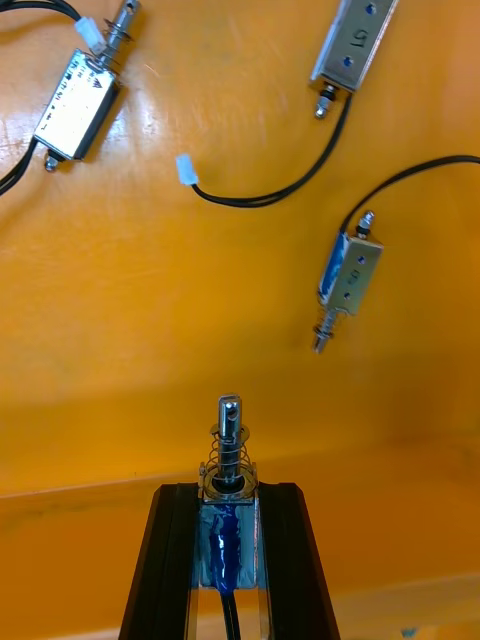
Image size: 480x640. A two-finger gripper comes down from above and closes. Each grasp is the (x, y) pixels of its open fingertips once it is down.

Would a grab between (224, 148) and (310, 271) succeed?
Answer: No

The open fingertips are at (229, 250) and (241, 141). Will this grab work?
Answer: Yes

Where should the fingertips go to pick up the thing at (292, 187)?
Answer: [[174, 105], [265, 242]]

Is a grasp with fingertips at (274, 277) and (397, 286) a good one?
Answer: Yes

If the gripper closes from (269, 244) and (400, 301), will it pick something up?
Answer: Yes

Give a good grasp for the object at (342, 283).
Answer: [[294, 277], [377, 290]]

